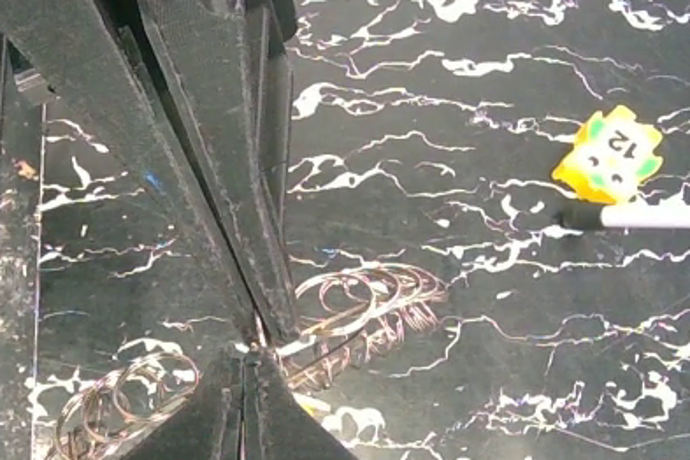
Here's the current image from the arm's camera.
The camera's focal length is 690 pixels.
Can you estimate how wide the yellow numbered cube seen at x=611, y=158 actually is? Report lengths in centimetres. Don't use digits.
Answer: five centimetres
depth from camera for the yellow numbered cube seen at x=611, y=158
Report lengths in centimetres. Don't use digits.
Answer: forty-six centimetres
